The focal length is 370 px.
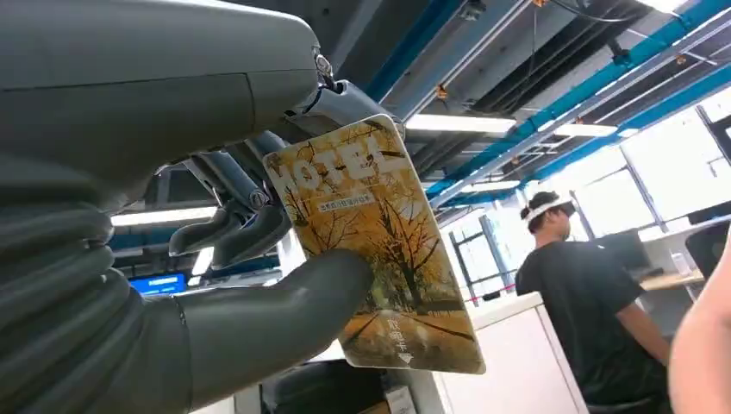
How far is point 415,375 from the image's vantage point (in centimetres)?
75.0
